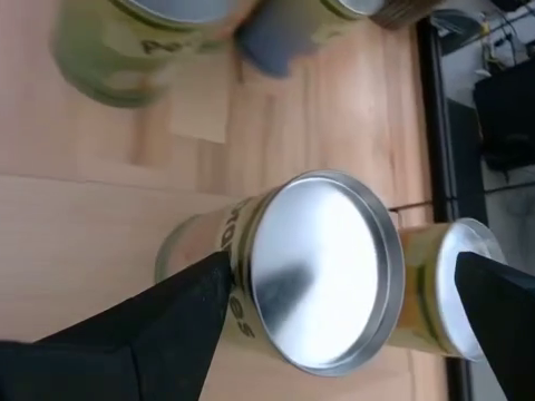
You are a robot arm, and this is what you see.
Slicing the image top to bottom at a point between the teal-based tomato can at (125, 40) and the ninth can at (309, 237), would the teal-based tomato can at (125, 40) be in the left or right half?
left
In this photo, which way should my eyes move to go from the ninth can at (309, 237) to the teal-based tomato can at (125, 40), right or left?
left
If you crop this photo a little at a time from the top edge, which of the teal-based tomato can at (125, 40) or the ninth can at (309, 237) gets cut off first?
the teal-based tomato can
